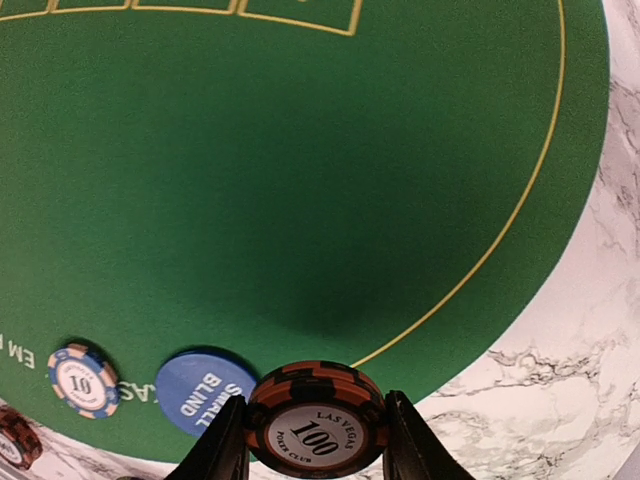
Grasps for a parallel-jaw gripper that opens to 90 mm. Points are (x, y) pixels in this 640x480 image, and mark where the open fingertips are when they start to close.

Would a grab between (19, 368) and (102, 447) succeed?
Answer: No

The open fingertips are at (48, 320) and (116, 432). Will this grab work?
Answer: Yes

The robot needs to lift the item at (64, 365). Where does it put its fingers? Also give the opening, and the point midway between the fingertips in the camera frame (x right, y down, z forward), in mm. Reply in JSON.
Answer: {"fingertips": [[41, 332], [133, 422]], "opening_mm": 62, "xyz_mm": [-108, 67, 130]}

